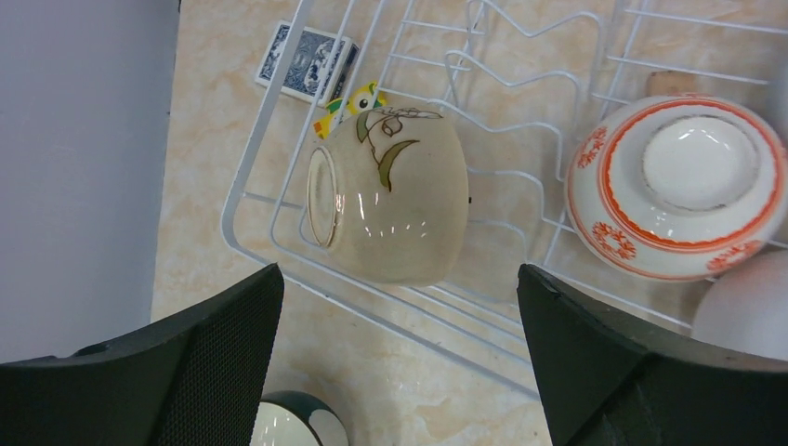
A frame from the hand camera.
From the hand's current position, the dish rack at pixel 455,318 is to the right.
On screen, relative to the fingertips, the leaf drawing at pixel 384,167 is higher.
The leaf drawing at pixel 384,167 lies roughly 70 millimetres from the fingertips.
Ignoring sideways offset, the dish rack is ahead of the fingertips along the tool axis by 63 millimetres.
